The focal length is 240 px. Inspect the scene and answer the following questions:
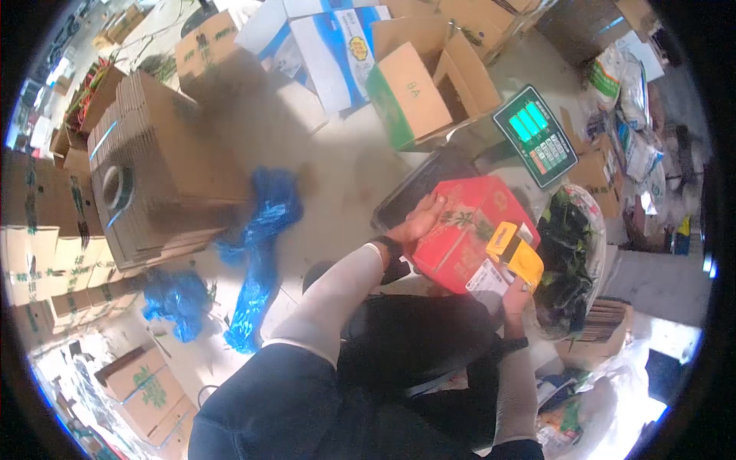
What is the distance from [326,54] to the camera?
60.5 centimetres

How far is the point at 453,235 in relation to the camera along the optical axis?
42.2 centimetres

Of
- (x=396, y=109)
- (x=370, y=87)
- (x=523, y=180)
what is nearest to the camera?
(x=396, y=109)

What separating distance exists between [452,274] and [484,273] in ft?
0.28

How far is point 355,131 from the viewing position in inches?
29.69

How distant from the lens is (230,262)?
26.79 inches

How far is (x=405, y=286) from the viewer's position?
736 millimetres

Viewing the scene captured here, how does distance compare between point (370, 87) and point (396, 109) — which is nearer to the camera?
point (396, 109)

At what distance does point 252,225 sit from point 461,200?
0.57m

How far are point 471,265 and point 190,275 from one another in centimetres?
85.3

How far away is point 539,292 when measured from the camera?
55.3 cm

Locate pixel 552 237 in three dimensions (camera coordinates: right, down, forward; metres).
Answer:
(0.676, 0.073, 0.623)

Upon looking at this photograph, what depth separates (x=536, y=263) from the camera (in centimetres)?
34.7

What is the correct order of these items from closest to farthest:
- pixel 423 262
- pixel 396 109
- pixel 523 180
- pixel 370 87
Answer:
pixel 423 262
pixel 396 109
pixel 370 87
pixel 523 180

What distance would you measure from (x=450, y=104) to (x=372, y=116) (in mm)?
277

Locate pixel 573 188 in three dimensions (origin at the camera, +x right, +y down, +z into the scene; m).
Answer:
(0.779, -0.104, 0.591)

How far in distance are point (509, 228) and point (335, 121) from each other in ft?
2.06

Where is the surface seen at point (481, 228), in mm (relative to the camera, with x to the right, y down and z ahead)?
(230, 21, 405)

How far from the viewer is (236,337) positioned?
67.3cm

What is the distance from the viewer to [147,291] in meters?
0.61

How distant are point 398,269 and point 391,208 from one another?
205 millimetres

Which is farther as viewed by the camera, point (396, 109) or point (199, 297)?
point (199, 297)
